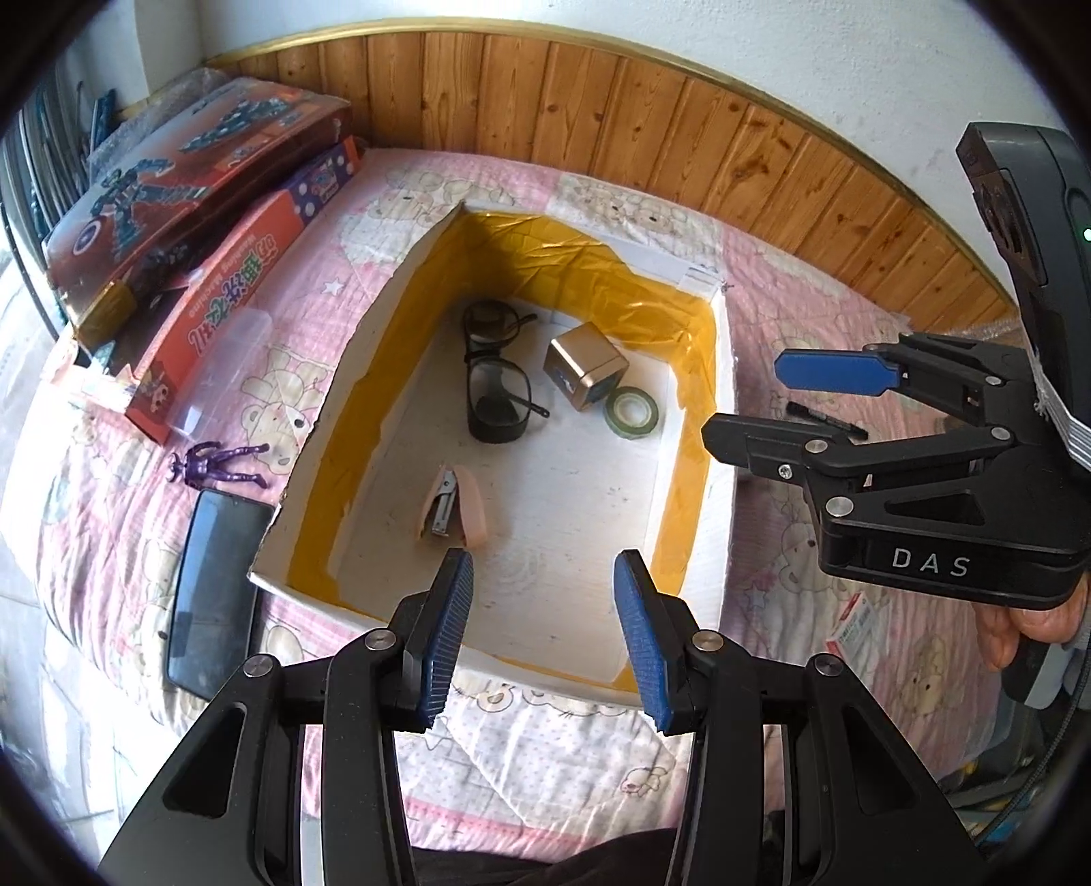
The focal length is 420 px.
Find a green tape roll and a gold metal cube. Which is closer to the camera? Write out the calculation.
Green tape roll: pixel (633, 413), depth ≈ 35.5 cm
Gold metal cube: pixel (587, 365), depth ≈ 32.1 cm
Depths: 32.1 < 35.5
Closer to the camera: gold metal cube
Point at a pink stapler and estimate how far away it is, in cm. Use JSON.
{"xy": [472, 510], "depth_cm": 28.6}
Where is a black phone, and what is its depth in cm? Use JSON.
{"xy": [215, 587], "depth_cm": 24.3}
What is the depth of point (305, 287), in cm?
37.7
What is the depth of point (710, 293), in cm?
30.1
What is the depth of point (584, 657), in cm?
27.5
